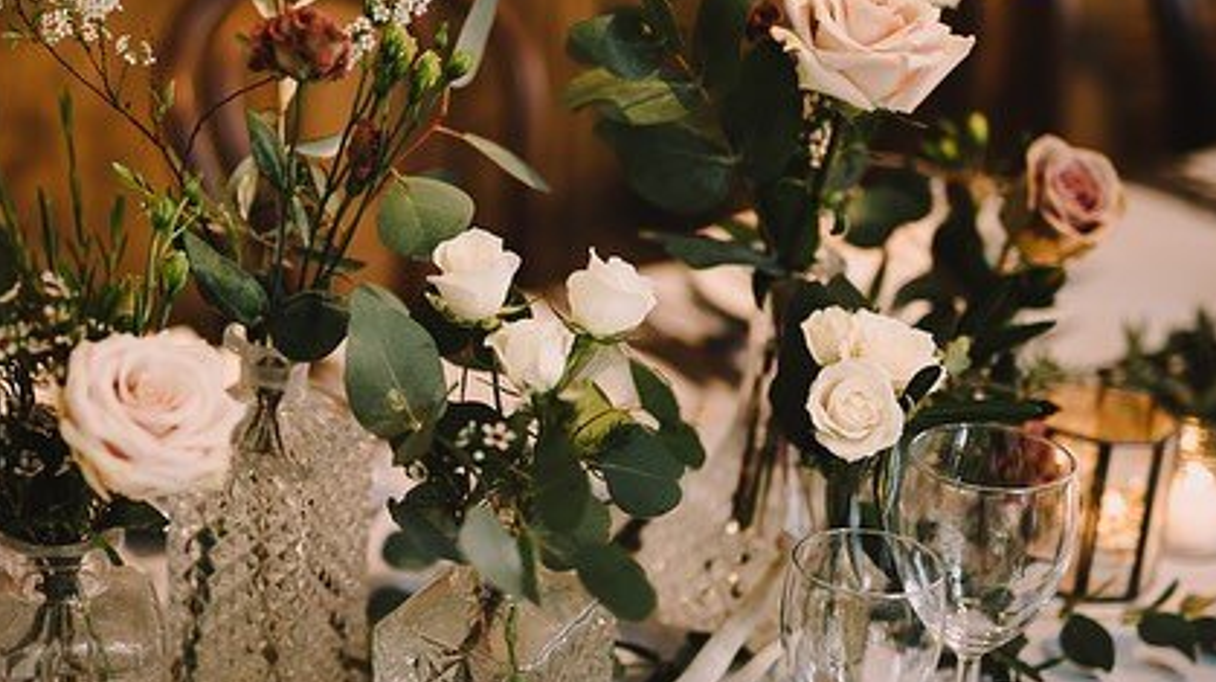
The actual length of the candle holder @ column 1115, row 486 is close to 0.11 m.
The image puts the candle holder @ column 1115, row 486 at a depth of 1.58 m.
